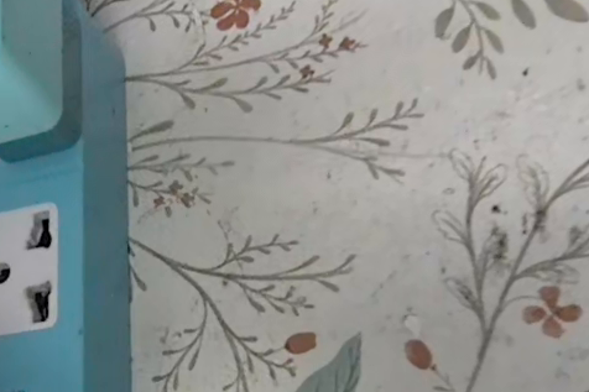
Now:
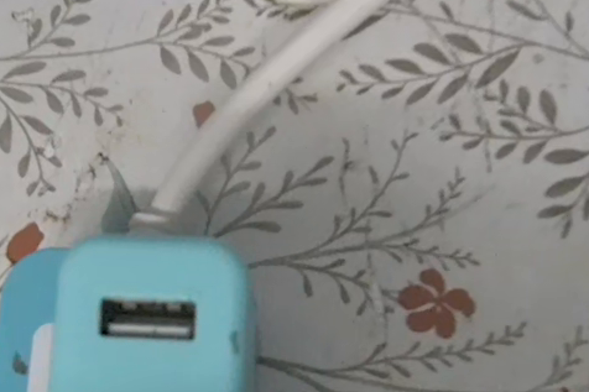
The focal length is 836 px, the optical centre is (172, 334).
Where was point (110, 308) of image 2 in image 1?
out of view
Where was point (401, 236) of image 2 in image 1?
out of view
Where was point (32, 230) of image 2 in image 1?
out of view
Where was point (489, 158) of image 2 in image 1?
out of view
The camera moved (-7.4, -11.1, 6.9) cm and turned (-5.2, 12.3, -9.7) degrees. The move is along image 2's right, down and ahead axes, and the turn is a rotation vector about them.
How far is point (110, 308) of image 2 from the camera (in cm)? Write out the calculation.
Same point in image 1: out of view, so can't triangulate
Depth by eye ≈ 11.0 cm
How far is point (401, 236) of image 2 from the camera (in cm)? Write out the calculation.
Same point in image 1: out of view, so can't triangulate
Depth by eye ≈ 18.3 cm
